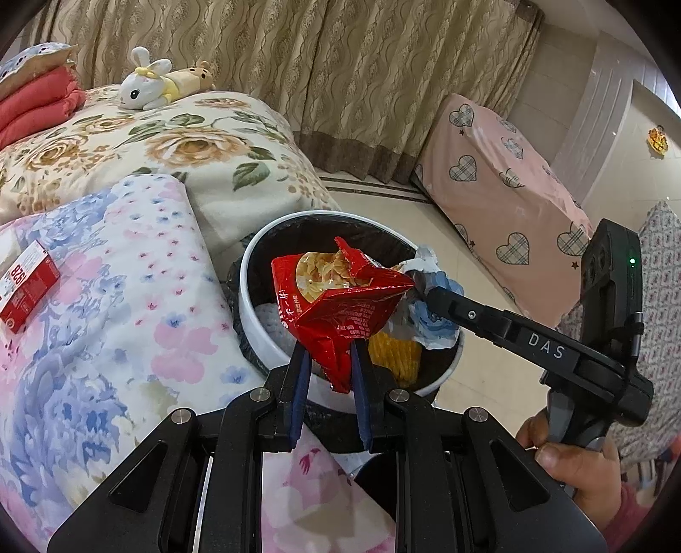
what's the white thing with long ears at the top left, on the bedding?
a plush bunny toy
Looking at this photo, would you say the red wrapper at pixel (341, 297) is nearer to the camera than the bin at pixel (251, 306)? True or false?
True
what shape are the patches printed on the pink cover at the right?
hearts
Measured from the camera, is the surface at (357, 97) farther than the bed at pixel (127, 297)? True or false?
True
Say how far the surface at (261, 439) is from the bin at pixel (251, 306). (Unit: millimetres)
Around 107 millimeters.
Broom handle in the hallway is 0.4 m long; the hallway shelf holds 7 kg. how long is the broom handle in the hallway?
The broom handle is 0.4 m long.
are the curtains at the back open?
No, the curtains are drawn closed.
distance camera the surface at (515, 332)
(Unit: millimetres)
103 millimeters or so.
